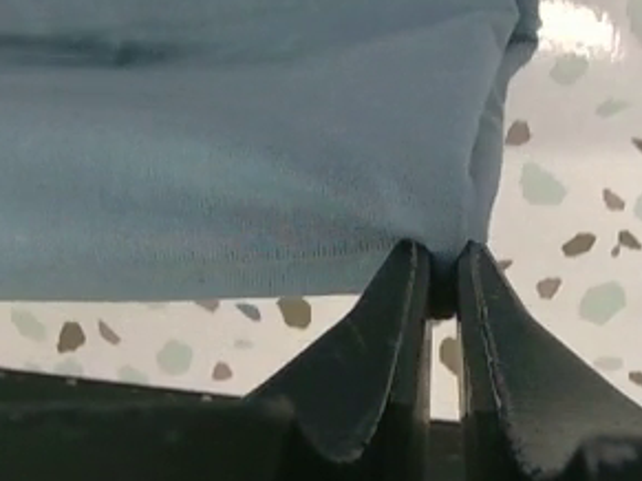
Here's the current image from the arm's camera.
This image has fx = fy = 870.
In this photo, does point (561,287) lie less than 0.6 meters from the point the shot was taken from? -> Yes
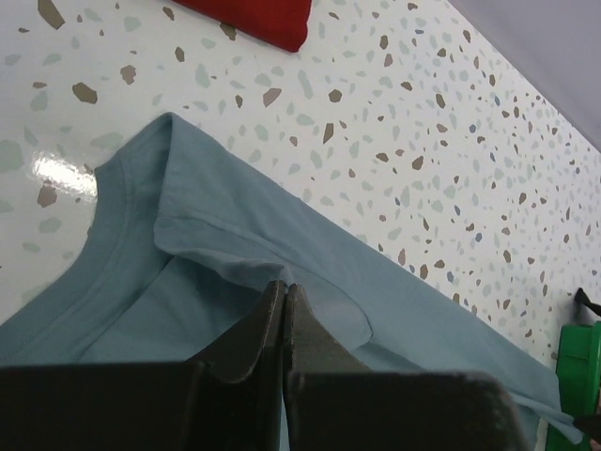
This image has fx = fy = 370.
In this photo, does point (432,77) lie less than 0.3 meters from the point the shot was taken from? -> No
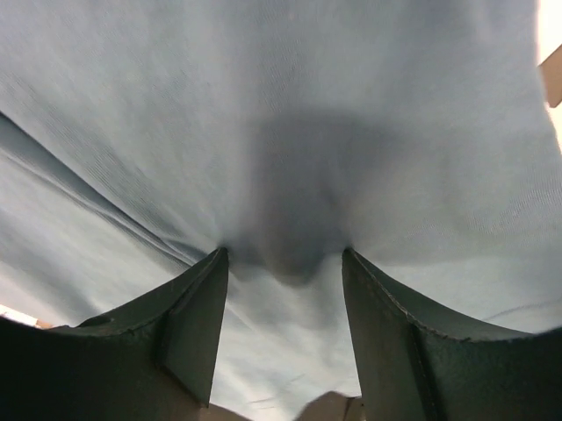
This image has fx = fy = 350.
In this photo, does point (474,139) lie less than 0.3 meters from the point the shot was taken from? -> Yes
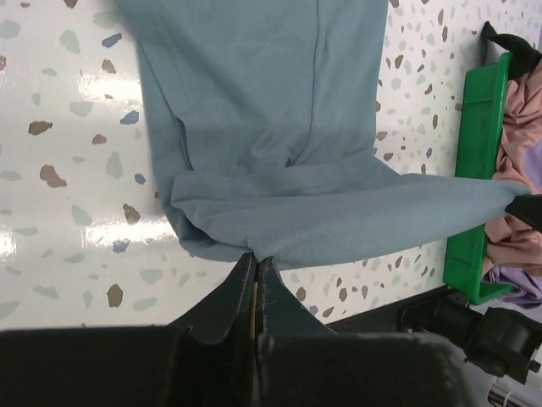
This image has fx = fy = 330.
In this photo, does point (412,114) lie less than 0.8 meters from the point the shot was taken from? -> Yes
